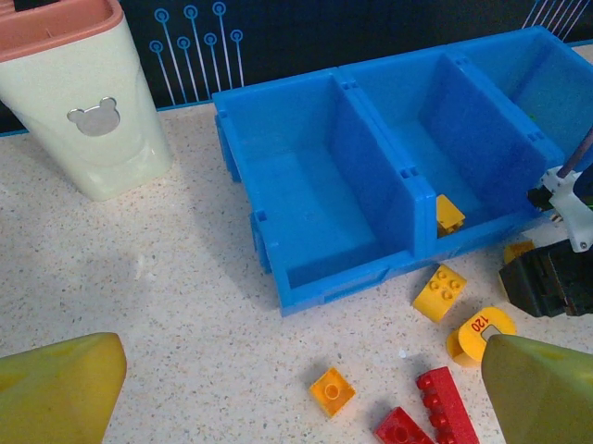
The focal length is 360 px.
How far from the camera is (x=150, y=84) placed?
1.732 feet

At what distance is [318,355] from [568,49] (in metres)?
0.500

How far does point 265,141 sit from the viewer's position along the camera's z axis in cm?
47.0

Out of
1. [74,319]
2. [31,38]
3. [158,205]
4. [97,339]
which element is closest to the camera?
[97,339]

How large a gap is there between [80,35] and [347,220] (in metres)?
0.323

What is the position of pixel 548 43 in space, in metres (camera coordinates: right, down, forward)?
(0.338, -0.239, 0.479)

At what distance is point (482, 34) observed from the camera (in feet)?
2.028

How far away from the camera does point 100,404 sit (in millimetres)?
84

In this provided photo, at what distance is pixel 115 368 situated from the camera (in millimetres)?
90

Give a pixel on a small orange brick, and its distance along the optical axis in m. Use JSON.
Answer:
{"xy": [332, 391], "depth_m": 0.328}

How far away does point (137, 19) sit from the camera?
0.454m

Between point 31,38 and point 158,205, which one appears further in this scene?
point 158,205

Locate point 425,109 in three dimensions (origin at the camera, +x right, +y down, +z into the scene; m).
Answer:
(0.184, -0.160, 0.512)

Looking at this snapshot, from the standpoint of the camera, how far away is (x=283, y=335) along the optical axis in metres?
0.370

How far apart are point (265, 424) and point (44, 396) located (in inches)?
11.91

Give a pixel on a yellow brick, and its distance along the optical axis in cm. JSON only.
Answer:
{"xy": [438, 291], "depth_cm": 38.0}

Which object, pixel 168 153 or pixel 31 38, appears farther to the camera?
pixel 168 153

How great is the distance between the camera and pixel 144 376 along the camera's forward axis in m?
0.346

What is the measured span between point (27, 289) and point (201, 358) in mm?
211
